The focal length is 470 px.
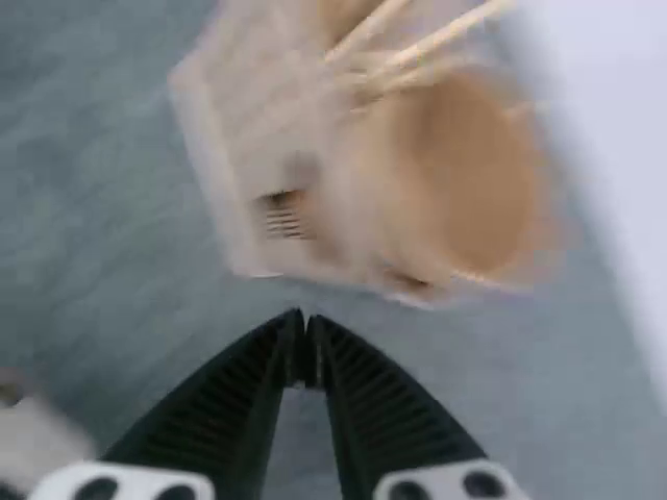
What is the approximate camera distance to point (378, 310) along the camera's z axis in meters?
0.35

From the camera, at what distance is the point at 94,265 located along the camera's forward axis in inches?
10.11

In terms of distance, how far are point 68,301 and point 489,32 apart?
16.73 inches

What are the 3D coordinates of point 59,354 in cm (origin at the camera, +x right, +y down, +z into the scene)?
(-14.8, 5.4, 24.7)

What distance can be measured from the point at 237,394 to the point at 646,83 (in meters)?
0.46

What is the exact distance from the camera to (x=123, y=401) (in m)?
0.26

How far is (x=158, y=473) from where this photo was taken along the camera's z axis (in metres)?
0.07

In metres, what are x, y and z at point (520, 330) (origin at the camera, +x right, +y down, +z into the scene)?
(0.164, 0.074, 0.439)

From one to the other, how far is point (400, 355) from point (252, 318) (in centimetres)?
12.5

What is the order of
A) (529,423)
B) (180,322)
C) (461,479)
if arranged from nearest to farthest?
1. (461,479)
2. (180,322)
3. (529,423)

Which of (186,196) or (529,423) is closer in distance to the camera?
(186,196)

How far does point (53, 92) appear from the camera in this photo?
9.91 inches

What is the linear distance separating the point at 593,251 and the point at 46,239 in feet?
1.64

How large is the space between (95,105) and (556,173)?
41.9 cm

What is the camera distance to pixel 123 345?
262mm

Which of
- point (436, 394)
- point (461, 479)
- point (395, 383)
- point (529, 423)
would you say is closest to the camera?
point (461, 479)

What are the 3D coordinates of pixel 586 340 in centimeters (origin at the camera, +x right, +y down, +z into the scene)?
(25.3, 9.3, 49.3)

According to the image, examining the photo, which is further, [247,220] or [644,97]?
[644,97]

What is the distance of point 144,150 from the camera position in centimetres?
27.4

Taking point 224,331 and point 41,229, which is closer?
point 41,229

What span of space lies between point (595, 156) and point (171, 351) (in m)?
0.43

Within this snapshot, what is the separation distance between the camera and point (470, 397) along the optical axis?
399 millimetres

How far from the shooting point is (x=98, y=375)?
0.838ft
